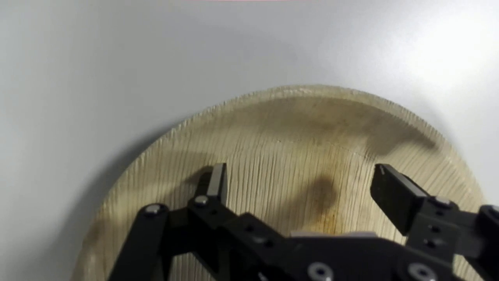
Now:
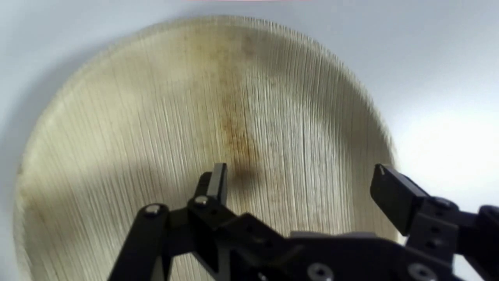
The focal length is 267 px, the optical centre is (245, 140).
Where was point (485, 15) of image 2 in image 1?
out of view
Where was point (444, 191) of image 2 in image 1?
[432, 69]
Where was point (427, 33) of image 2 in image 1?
out of view
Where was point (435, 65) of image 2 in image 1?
out of view
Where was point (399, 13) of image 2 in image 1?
out of view
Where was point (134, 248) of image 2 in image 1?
on the gripper
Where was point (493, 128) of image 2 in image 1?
out of view
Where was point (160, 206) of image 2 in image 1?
on the gripper
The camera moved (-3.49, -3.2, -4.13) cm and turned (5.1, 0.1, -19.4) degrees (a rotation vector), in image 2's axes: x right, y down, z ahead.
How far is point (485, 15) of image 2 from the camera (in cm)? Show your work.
Same point in image 1: out of view, so can't triangulate
Estimated depth ≈ 25.0 cm
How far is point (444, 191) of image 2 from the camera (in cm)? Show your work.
Same point in image 1: (432, 69)
Lens distortion: small
Corrected for the turn = (432, 69) rotated by (-5.1, -0.1, 19.4) degrees = (439, 158)
Shift in y = 158 − 191 = -33 px
Pixels from centre = 158 − 140 = 18 px
Depth = (focal length × move down − pixels from centre × move ahead) ÷ shift = (267 × (-3.2) − 18 × (-4.13)) ÷ (-33) = (-854.4 − (-74.34)) ÷ (-33) = -780.06 ÷ (-33) = 23.6 cm
